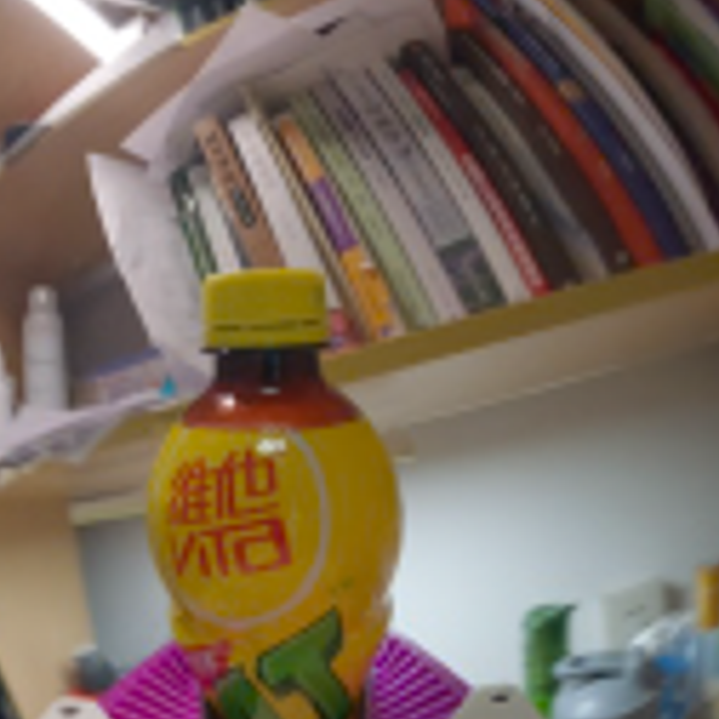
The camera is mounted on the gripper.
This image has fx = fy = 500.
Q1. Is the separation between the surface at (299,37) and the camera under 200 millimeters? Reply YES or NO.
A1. NO

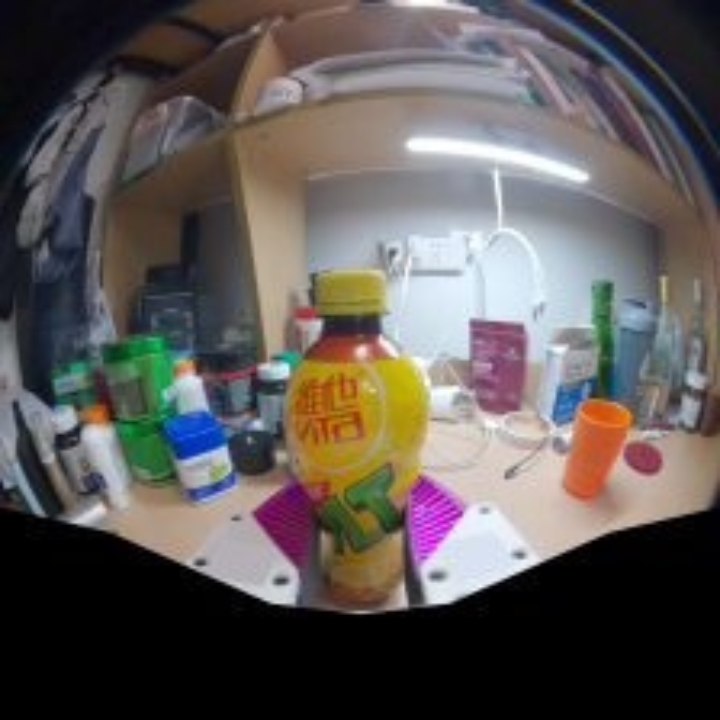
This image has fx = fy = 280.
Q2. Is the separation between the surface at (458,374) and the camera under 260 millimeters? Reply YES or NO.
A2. NO

